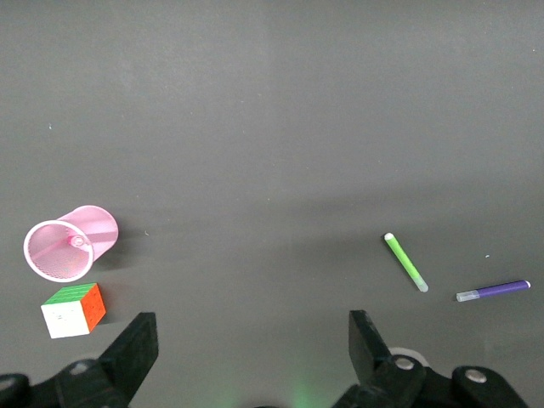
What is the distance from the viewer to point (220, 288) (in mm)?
572

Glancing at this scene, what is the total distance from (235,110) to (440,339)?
558 millimetres

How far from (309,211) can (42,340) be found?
525 mm

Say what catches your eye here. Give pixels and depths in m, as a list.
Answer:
- pink marker (79, 241): 0.432 m
- colour cube (74, 308): 0.501 m
- pink cup (53, 255): 0.476 m

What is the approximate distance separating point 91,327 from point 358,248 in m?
0.45

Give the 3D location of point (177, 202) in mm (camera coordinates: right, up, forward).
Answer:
(-157, 8, 529)

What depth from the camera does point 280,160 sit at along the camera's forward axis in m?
0.52

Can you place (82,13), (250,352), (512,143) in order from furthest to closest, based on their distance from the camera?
(250,352) → (512,143) → (82,13)

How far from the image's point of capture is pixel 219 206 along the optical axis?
0.53 metres

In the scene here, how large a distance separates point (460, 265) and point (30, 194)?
72.9cm

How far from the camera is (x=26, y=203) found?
0.52 meters

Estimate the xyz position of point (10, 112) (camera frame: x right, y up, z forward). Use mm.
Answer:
(-389, 140, 481)

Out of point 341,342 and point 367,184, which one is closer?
point 367,184

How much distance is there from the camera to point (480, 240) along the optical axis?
57.2cm

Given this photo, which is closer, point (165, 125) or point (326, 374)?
point (165, 125)

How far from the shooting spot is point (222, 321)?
58.9cm

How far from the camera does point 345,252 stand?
565 mm

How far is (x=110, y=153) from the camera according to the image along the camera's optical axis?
504 millimetres
